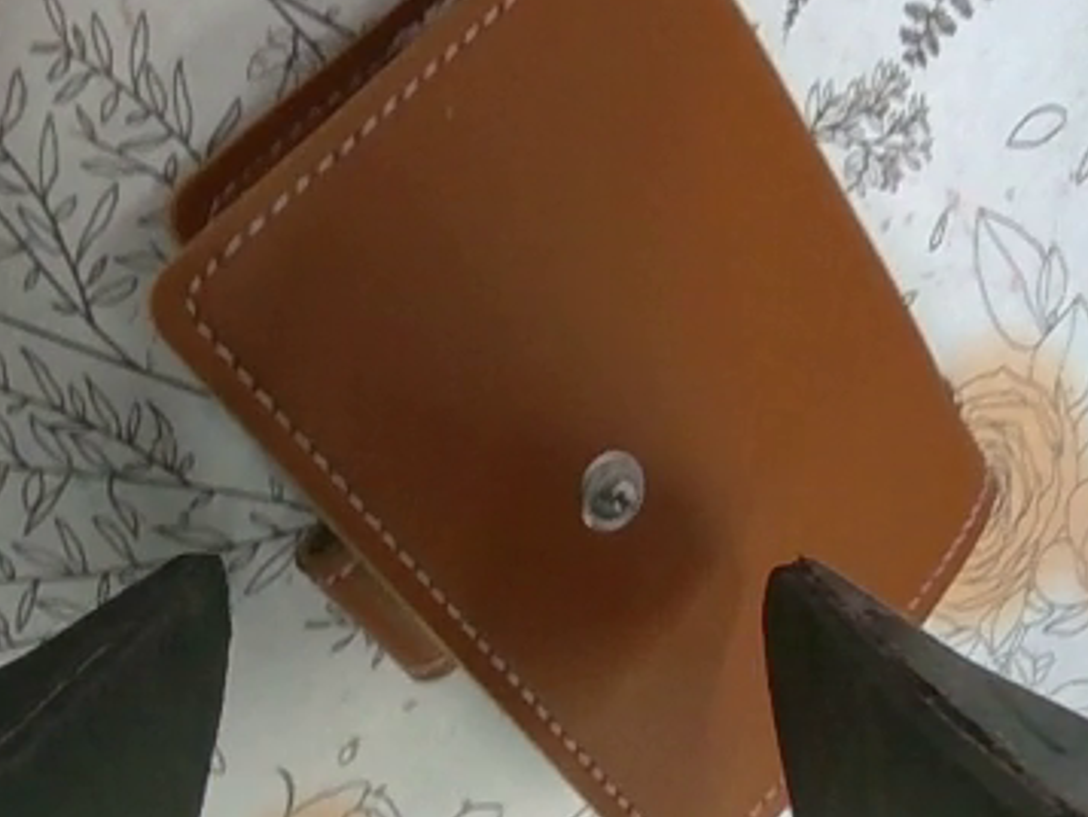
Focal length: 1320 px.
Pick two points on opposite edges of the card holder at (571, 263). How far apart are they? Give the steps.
Physical span ≈ 7.9 cm
Opposite edges: (318, 581), (863, 234)
Apparent span = sqrt((863 - 318)^2 + (581 - 234)^2) = 646 px
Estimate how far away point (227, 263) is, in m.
0.123
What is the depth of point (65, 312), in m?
0.140
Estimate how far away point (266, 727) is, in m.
0.160
